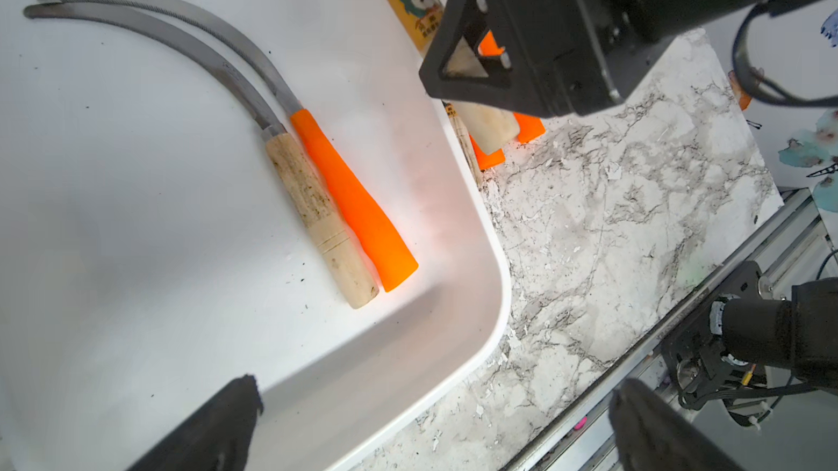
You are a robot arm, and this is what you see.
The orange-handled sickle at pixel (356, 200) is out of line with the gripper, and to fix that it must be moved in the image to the right.
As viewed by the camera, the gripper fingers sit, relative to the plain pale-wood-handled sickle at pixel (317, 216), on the right.
